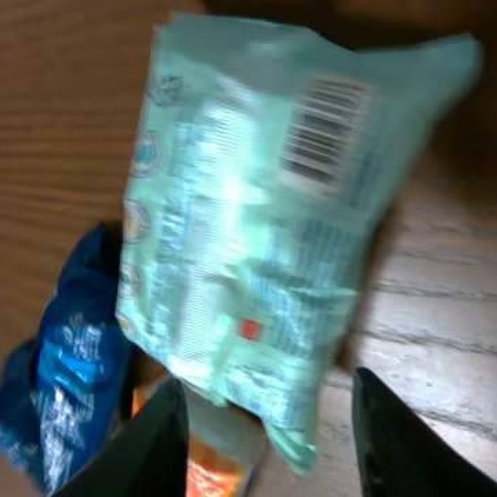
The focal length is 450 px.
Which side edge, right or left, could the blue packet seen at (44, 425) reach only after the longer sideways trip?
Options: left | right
right
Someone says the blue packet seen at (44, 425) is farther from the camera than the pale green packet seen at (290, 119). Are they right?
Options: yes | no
yes
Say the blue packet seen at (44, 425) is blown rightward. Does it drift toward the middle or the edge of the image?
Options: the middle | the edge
the middle
